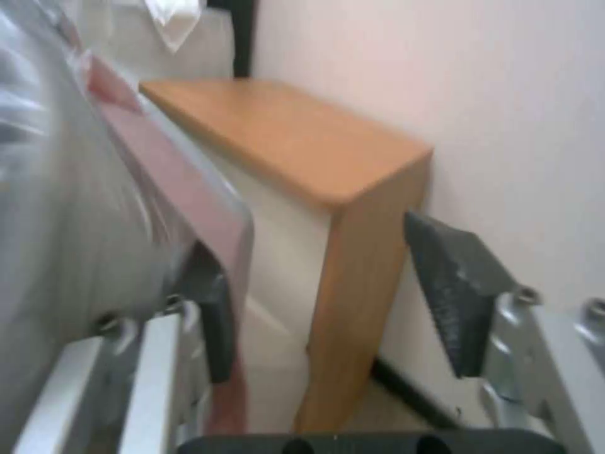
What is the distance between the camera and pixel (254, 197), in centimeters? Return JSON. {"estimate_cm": 39.9}
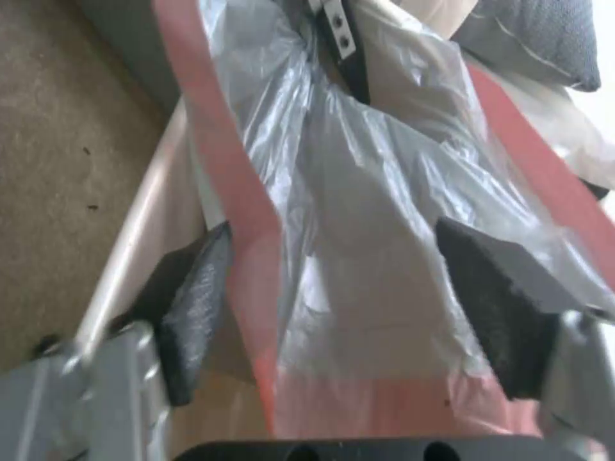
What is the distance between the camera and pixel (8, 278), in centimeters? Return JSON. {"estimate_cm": 40.4}
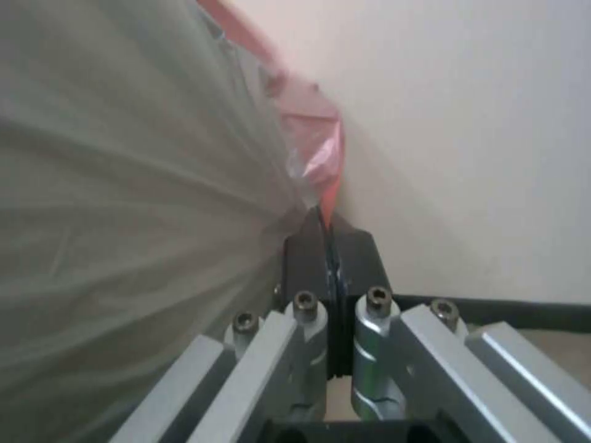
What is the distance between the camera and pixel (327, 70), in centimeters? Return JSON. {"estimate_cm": 48.7}
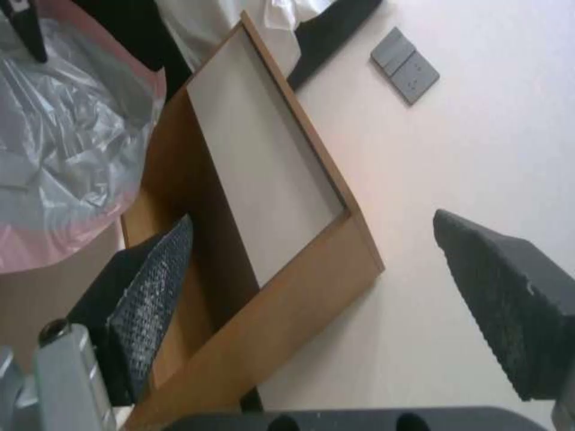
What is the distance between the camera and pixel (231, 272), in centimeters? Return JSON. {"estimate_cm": 80.8}
